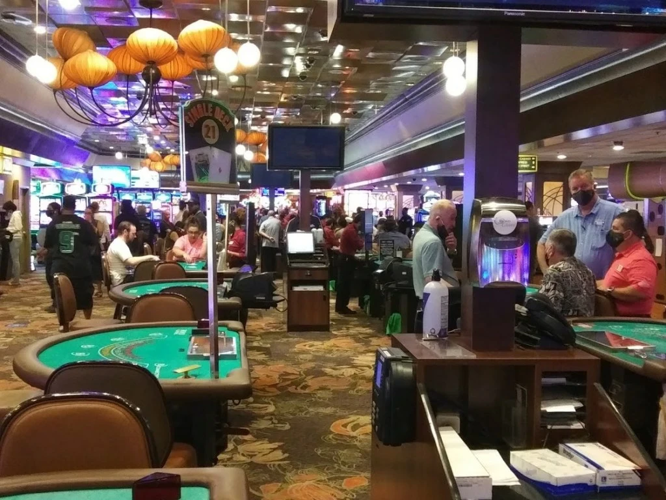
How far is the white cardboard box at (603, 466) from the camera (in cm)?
197.3
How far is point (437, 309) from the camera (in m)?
2.750
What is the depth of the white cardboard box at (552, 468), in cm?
200.2
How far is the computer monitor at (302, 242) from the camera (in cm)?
866.4
